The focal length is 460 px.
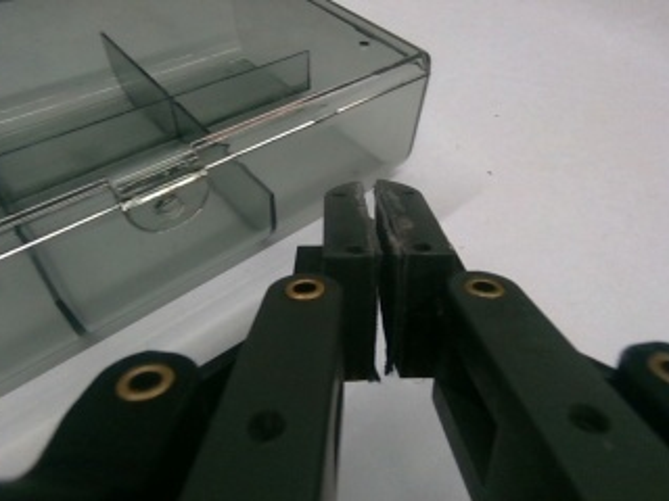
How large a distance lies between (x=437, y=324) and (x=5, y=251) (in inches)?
3.38

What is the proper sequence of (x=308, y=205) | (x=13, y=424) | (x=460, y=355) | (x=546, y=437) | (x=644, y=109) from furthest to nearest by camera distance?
(x=644, y=109)
(x=308, y=205)
(x=13, y=424)
(x=460, y=355)
(x=546, y=437)

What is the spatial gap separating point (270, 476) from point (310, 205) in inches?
4.47

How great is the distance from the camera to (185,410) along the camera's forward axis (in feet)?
0.190

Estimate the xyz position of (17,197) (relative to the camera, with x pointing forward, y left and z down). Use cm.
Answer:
(16.3, 11.3, -1.9)

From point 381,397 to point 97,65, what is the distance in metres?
0.177

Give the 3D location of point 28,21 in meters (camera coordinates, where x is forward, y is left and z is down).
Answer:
(0.168, 0.112, -0.084)

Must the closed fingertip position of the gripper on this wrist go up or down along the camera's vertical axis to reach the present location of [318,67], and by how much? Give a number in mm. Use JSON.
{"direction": "up", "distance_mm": 69}

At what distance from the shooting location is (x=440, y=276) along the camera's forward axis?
0.278ft

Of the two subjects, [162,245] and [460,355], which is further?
[162,245]

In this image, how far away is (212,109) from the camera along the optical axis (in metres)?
0.190

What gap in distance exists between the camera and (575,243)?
0.160 metres

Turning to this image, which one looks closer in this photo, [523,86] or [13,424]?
[13,424]

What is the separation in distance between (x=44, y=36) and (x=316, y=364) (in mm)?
184

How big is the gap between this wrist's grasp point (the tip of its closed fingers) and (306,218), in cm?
5.2

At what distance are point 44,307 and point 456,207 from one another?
13.3 centimetres

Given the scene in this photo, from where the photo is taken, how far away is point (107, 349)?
0.130 metres

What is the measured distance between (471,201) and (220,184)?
0.324 ft

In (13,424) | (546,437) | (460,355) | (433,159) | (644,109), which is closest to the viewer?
(546,437)

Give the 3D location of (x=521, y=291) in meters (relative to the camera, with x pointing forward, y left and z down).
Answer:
(0.077, -0.032, 0.007)

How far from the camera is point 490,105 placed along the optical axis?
21.3 centimetres

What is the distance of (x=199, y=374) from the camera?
6.4 cm

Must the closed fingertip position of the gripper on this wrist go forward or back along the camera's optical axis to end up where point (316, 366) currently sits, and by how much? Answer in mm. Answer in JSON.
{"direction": "back", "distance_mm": 47}

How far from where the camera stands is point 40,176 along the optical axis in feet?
0.554

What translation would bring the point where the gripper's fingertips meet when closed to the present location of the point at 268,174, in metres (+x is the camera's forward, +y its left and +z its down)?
(0.018, 0.025, -0.016)

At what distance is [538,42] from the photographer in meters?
0.256

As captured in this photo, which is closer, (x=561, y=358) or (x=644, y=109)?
(x=561, y=358)
